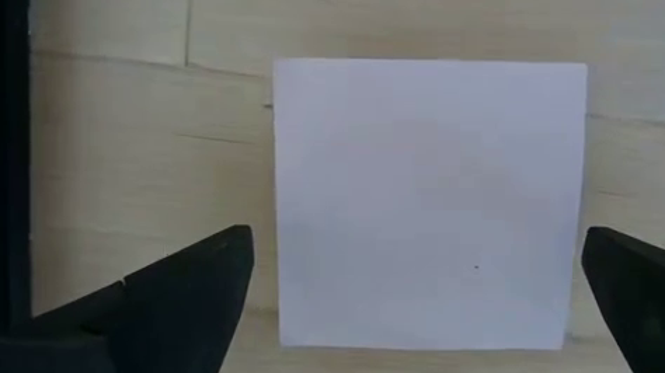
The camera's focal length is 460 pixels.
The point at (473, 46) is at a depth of 118 mm.
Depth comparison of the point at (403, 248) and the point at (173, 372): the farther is the point at (403, 248).
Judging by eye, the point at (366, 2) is 120 mm from the camera.
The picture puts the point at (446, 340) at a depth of 131 mm.
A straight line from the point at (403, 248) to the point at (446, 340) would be 31 mm long.
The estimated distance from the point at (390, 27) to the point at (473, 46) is 23 mm.
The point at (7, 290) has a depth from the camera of 137 mm.
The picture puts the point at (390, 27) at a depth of 120 mm.
